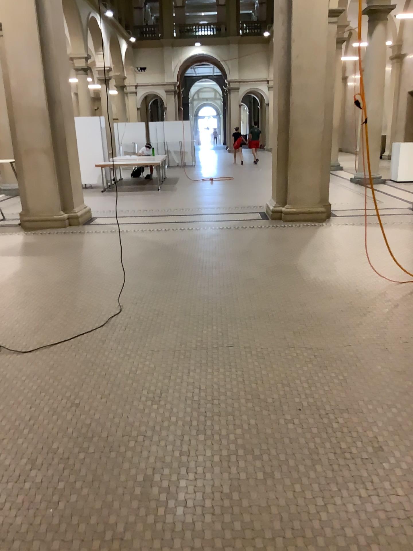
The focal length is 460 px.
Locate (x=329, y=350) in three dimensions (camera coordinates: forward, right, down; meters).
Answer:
(3.19, 0.86, 0.56)

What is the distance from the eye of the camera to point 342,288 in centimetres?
431

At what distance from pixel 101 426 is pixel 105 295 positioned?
205 centimetres

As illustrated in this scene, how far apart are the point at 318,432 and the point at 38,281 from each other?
3467 millimetres

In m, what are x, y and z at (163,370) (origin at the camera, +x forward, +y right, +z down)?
(3.02, -0.28, 0.66)

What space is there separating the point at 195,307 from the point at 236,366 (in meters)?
1.07

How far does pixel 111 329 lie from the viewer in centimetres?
366

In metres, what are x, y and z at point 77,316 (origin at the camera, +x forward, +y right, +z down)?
(3.93, -1.09, 0.40)

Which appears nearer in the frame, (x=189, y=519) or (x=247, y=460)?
(x=189, y=519)

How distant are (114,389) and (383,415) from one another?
5.07 feet

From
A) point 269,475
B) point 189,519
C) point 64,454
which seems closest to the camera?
point 189,519

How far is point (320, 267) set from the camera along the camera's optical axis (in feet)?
16.1

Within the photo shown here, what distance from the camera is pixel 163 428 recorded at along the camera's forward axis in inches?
95.7

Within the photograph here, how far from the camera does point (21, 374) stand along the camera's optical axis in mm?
3023

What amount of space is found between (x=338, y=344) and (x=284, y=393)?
0.77 m

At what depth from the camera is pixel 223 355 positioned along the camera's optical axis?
126 inches

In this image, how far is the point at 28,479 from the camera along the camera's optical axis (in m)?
2.11

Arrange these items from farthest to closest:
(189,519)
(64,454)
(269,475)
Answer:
(64,454) > (269,475) > (189,519)

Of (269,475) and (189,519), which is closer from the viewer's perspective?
(189,519)

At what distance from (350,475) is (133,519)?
3.16ft

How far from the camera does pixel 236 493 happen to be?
199 cm

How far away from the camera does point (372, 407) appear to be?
8.33 feet
